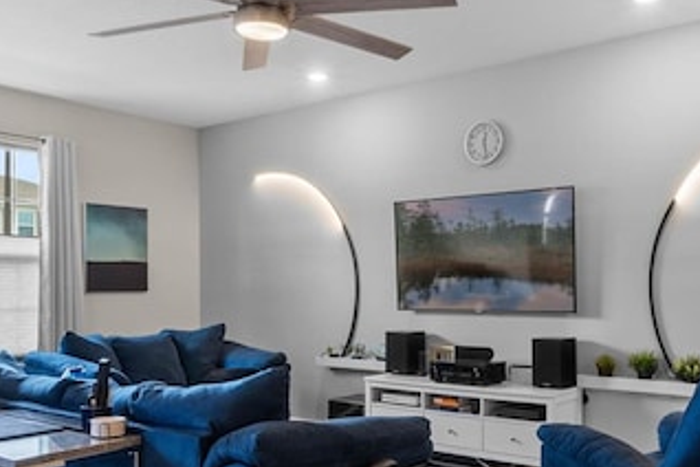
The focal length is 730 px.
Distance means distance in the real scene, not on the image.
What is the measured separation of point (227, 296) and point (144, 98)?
78.7 inches

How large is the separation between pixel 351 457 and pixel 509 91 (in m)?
3.56

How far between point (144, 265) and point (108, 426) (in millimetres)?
4780

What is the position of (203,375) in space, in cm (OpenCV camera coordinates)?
(-114, 112, 570)

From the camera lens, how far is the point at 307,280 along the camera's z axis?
6.49 meters

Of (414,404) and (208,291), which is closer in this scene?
(414,404)

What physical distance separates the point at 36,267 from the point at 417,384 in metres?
3.37

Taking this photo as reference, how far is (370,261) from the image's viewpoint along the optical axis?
19.8 ft

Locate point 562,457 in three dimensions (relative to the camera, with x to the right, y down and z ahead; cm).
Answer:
(87, 92, 290)

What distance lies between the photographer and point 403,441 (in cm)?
263

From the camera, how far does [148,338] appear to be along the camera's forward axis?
567cm

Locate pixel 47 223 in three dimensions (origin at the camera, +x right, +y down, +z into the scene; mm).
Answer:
(-2475, -65, 6151)

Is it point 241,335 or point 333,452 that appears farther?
point 241,335

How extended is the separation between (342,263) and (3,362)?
3.16 metres

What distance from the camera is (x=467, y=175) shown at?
5500 mm

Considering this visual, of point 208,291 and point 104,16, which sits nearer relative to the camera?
point 104,16

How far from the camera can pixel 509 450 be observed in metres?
4.67

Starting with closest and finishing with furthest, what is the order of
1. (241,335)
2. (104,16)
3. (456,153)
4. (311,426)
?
1. (311,426)
2. (104,16)
3. (456,153)
4. (241,335)

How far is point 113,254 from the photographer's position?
669 cm

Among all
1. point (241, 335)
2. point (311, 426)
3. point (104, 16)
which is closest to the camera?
point (311, 426)

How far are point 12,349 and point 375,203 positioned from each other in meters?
3.17

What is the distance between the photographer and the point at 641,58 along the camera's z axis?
4689 mm

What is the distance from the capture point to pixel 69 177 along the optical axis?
633cm
